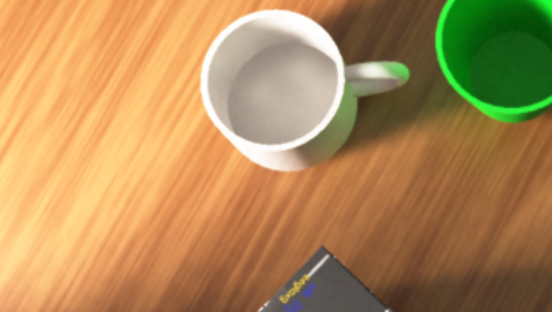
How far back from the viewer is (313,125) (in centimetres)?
108.4

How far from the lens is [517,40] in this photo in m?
1.073

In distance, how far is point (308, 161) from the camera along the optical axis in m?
1.063

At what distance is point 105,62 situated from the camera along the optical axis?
1.115 m

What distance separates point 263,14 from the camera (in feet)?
3.367

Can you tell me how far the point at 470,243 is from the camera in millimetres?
1060
